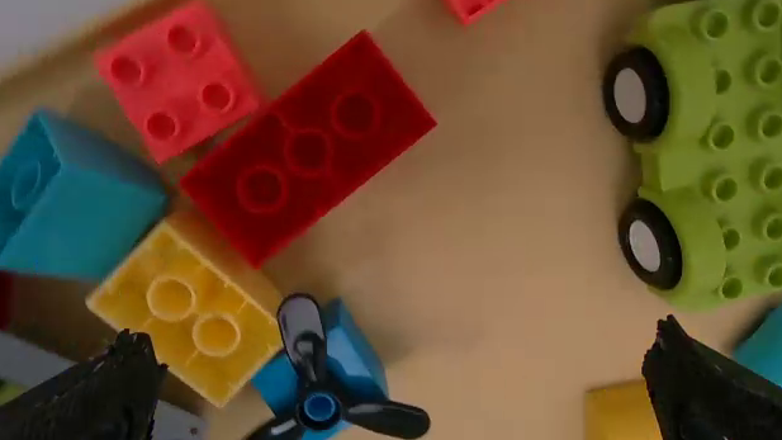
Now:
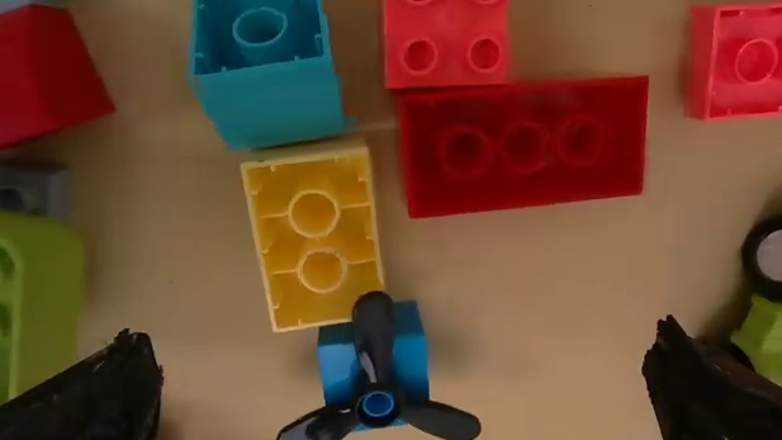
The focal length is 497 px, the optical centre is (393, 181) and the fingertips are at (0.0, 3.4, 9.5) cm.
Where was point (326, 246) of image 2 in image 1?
[204, 314]
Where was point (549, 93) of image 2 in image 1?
[298, 94]
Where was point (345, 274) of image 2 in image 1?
[237, 325]
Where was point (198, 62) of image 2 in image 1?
out of view
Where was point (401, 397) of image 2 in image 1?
[342, 398]
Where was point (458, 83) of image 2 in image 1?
[208, 132]
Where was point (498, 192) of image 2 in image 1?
[313, 199]
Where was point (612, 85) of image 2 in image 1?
[343, 55]
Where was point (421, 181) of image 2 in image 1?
[241, 233]
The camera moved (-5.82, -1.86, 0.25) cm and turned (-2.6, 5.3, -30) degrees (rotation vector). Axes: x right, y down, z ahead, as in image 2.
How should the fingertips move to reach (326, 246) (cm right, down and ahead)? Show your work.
Match in image 1: (204, 314)
Lens distortion: small
Corrected for the turn = (204, 314) rotated by (2.6, -5.3, 30) degrees = (115, 168)
Shift in x = 115 − 326 = -211 px
Pixels from centre = 115 − 393 = -278 px
Depth = (focal length × move right − pixels from centre × move ahead) ÷ shift = (497 × (-5.82) − (-278) × 0.25) ÷ (-211) = (-2892.54 − (-69.5)) ÷ (-211) = -2823.04 ÷ (-211) = 13.4 cm
Right of the camera = (x − centre x) × depth ÷ focal length = (326 − 393) × 13.4 ÷ 497 = -1.8 cm
Down from the camera = (y − centre y) × depth ÷ focal length = (246 − 181) × 13.4 ÷ 497 = 1.8 cm
From the fingertips = (right, down, depth) − fingertips = (-1.8, 1.8, 13.4) − (0.0, 3.4, 9.5) = (-1.8, -1.6, 3.9) cm
Between the fingers? no
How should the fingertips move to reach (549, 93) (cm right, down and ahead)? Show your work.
Match in image 1: (298, 94)
Lens distortion: small
Corrected for the turn = (298, 94) rotated by (2.6, -5.3, 30) degrees = (314, 21)
Shift in x = 314 − 549 = -235 px
Pixels from centre = 314 − 393 = -79 px
Depth = (focal length × move right − pixels from centre × move ahead) ÷ shift = (497 × (-5.82) − (-79) × 0.25) ÷ (-235) = (-2892.54 − (-19.75)) ÷ (-235) = -2872.79 ÷ (-235) = 12.2 cm
Right of the camera = (x − centre x) × depth ÷ focal length = (549 − 393) × 12.2 ÷ 497 = 3.8 cm
Down from the camera = (y − centre y) × depth ÷ focal length = (93 − 181) × 12.2 ÷ 497 = -2.2 cm
From the fingertips = (right, down, depth) − fingertips = (3.8, -2.2, 12.2) − (0.0, 3.4, 9.5) = (3.8, -5.6, 2.7) cm
Between the fingers? no
